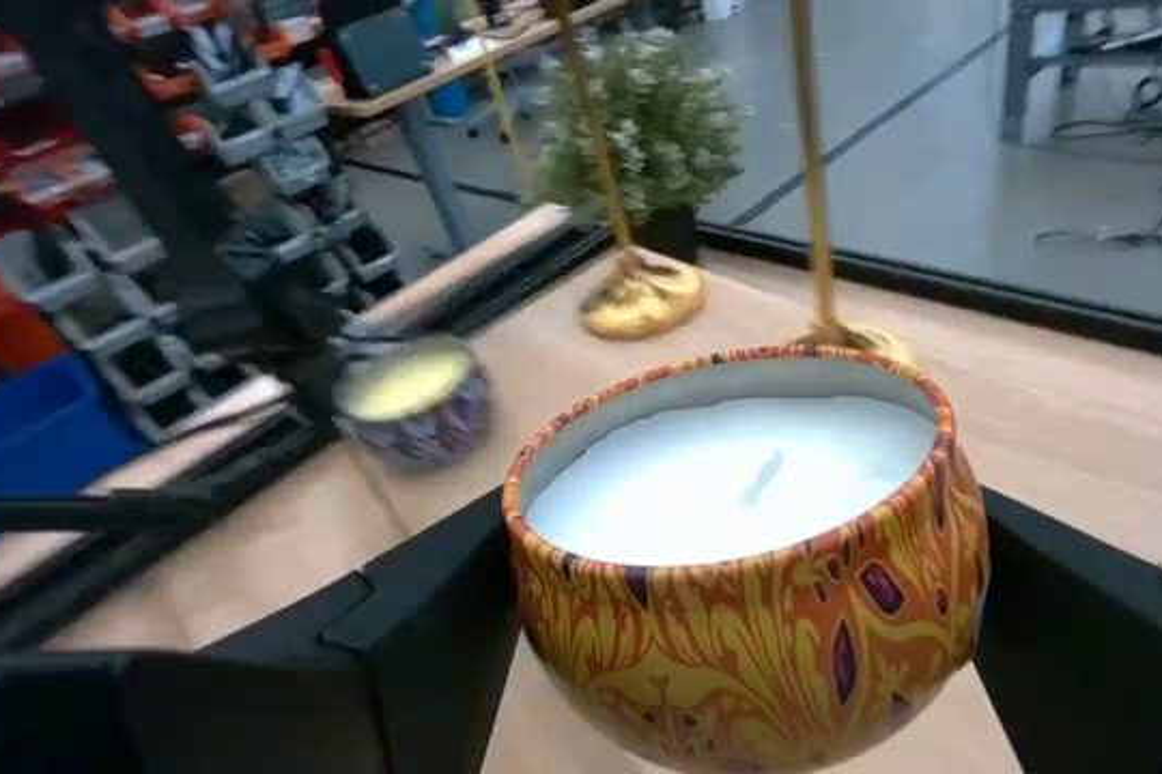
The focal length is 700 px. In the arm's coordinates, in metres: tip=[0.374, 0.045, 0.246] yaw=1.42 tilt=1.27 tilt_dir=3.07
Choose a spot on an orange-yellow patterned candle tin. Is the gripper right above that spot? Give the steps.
Orange-yellow patterned candle tin: pixel (747, 504)
Going straight down, the gripper lands at: (728, 509)
Gap right in the image ≈ 0.005 m
Gap up in the image ≈ -0.011 m
Image right, in the arm's axes = (cos(yaw), sin(yaw)) = (cos(1.42), sin(1.42)) = (0.150, 0.989)
Image up, in the arm's axes = (-sin(yaw), cos(yaw)) = (-0.989, 0.150)
Move = gap right × image right + gap up × image up = 0.005 × (0.150, 0.989) + (-0.011) × (-0.989, 0.150) = (0.012, 0.003) m
New position = tip + move = (0.374, 0.045) + (0.012, 0.003) = (0.386, 0.048) m
Length of the move = √(0.012² + 0.003²) = 0.012 m
Lined up (within 0.02 m)? 0.012 < 0.02, so yes
